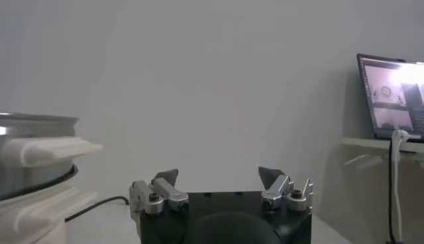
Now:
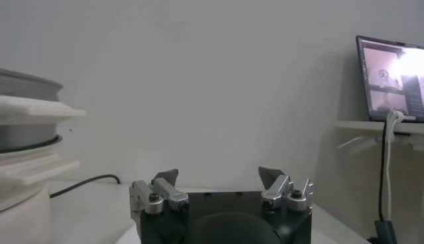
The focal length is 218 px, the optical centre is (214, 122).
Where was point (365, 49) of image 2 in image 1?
[366, 67]
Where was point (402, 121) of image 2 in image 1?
[407, 141]
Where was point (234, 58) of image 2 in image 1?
[239, 79]
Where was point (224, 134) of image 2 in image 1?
[230, 154]
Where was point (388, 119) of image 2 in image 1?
[393, 138]
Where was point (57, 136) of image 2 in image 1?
[73, 167]
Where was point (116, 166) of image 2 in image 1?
[125, 187]
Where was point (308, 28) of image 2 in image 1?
[310, 48]
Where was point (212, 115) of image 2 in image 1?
[218, 135]
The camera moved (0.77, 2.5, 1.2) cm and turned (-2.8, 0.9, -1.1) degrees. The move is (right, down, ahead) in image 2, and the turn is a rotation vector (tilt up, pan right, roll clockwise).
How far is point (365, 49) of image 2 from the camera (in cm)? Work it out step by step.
In image 1: (366, 67)
Lens distortion: small
Corrected for the turn = (366, 67) rotated by (2.8, -0.9, 1.1) degrees = (364, 59)
Disparity in y = 59 - 49 = 10 px
Pixels from centre = 59 - 122 = -63 px
Depth = (focal length * move down - pixels from centre * move ahead) / disparity = (218 * 2.5 - (-63) * 1.2) / 10 = (545 - (-75.6)) / 10 = 620.6 / 10 = 62.1 cm
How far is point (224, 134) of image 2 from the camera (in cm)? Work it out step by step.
In image 1: (230, 154)
Lens distortion: small
Corrected for the turn = (230, 154) rotated by (2.8, -0.9, 1.1) degrees = (226, 143)
Disparity in y = 143 - 134 = 9 px, too small to triangulate
Estimated depth: about 57.7 cm
